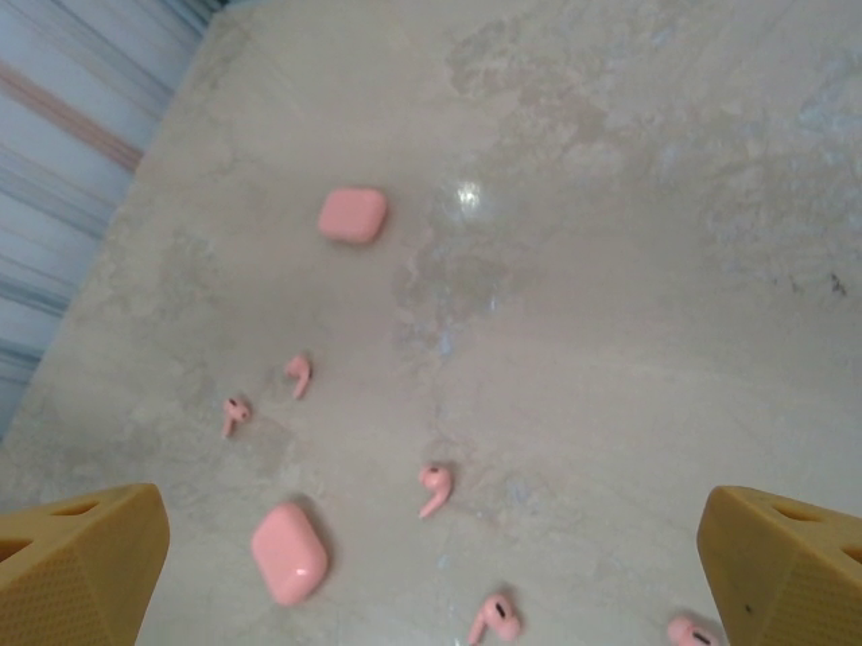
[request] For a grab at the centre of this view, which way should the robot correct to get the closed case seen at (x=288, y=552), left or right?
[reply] left
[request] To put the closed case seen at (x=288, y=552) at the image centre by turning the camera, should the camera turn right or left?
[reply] left
